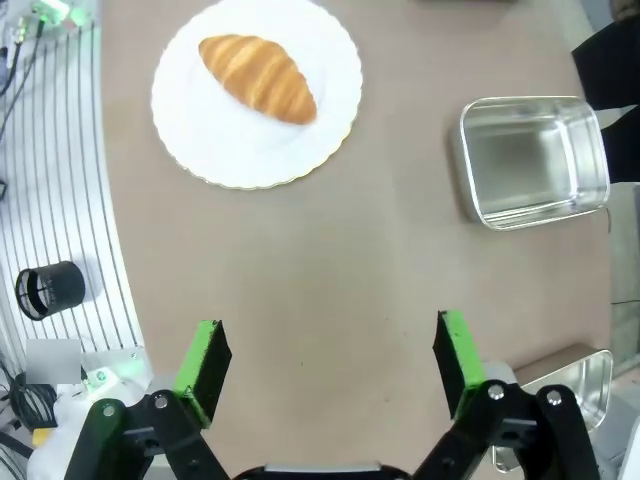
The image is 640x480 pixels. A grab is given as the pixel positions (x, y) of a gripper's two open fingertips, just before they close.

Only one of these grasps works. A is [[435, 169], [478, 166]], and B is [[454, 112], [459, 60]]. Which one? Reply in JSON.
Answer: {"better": "A", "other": "finger_hits_object"}

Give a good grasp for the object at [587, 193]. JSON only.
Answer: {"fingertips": [[537, 82], [537, 132]]}

